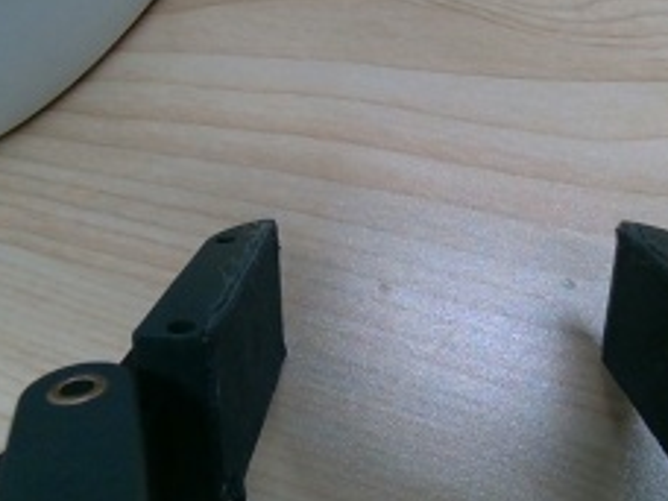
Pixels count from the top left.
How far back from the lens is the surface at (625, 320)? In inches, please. I'd say 3.4 in.
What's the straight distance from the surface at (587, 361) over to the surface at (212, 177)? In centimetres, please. Straight line: 8.0 cm.
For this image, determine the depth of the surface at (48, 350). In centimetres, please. The depth is 11.5 cm.
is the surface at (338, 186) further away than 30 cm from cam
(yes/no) No
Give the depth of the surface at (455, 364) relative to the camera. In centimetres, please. It's roughly 10.9 cm from the lens.
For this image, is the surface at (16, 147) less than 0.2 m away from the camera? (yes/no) Yes
